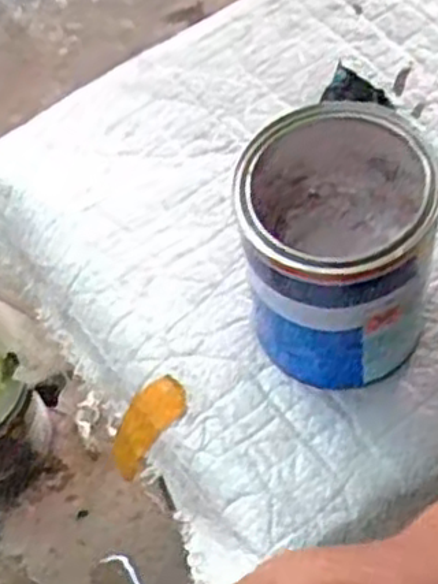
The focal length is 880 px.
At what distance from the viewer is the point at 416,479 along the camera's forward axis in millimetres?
776

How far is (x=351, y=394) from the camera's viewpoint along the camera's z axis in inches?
32.68

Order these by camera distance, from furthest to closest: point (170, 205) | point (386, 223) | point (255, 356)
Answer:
1. point (170, 205)
2. point (255, 356)
3. point (386, 223)

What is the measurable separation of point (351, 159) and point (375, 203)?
44 mm

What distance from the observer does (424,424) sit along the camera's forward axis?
2.636 ft

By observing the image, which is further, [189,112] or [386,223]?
[189,112]

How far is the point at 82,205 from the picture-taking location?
1.004m

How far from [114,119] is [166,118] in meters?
0.065

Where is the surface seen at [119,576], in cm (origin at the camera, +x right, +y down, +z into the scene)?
(-17.8, 50.7, 151.3)

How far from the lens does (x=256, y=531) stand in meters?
0.763

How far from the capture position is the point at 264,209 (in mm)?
840

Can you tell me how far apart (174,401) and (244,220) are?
23.5cm

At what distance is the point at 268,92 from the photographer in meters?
1.037

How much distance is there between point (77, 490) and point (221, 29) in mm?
891

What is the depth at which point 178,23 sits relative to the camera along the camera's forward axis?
93.26 inches

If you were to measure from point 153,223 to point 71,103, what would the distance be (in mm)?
192

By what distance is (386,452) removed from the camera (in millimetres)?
795

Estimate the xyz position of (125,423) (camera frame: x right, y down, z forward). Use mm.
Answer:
(-98, 138, 909)

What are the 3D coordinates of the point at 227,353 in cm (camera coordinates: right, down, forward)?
(0.9, 6.2, 87.6)

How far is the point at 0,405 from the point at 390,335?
95.6cm

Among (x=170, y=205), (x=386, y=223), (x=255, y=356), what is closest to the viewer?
(x=386, y=223)
